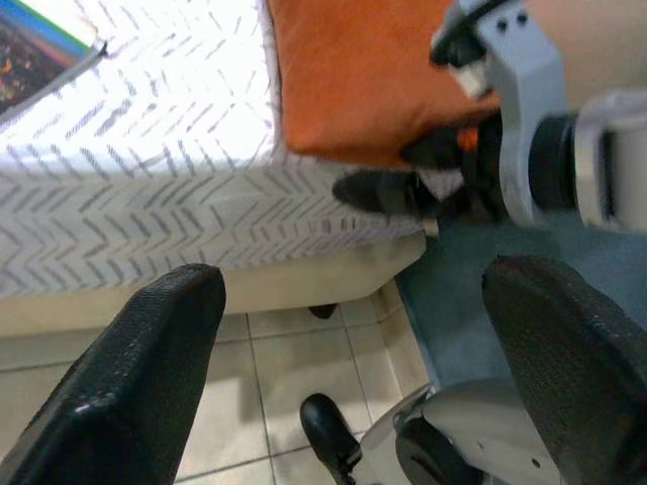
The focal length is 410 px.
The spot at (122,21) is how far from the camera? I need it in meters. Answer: 0.327 m
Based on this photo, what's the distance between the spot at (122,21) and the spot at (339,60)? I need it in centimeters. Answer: 18.5 cm
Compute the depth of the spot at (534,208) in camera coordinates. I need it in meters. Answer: 0.215 m
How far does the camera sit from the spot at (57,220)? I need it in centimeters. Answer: 31.8 cm
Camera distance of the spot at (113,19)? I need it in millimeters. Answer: 324 mm
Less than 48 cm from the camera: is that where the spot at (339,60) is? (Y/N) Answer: Y
